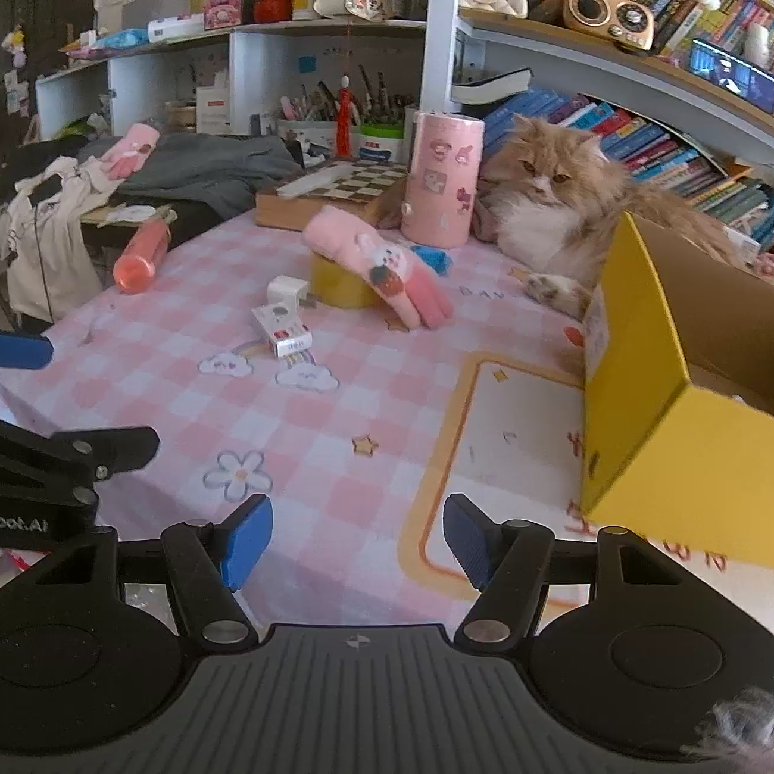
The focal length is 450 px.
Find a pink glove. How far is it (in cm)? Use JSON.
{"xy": [338, 234], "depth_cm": 35.1}
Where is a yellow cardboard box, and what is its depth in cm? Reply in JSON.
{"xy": [715, 399], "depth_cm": 14.4}
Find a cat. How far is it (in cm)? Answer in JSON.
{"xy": [553, 200], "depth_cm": 46.1}
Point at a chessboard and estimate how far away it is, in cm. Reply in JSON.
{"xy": [374, 189], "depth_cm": 53.4}
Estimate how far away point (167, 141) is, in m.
0.67
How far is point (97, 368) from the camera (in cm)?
31.0
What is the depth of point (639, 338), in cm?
21.4
